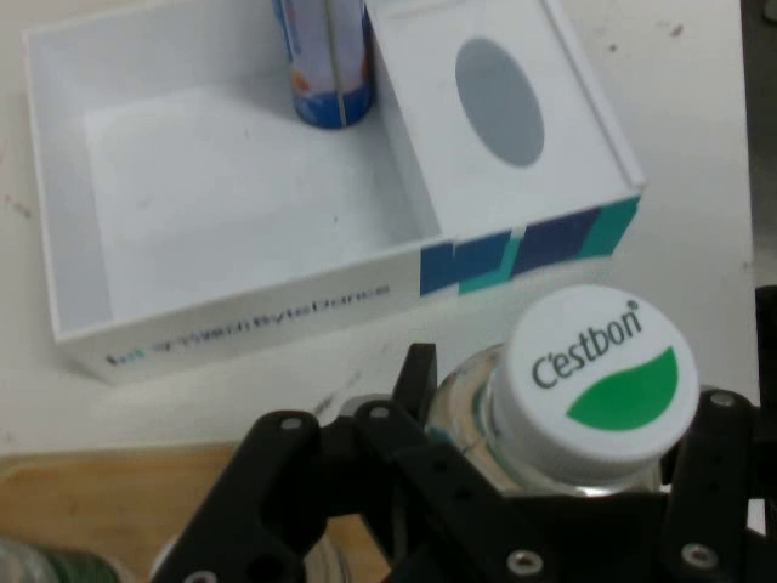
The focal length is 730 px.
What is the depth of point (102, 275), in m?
0.433
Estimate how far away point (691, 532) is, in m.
0.099
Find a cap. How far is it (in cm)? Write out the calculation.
Location: (595, 383)
Opposite edges: (562, 480), (630, 294)
Span in pixels = √((630 - 562)² + (480 - 294)²) = 198 px
Physical span ≈ 3.7 cm
Depth = focal length × physical span / span in pixels = 730 × 3.7 / 198 = 13.6 cm
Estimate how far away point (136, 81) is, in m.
0.476
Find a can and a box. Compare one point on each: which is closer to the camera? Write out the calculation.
Can: at (324, 30), depth ≈ 39.7 cm
Box: at (216, 227), depth ≈ 45.4 cm
Depths: 39.7 < 45.4
Answer: can
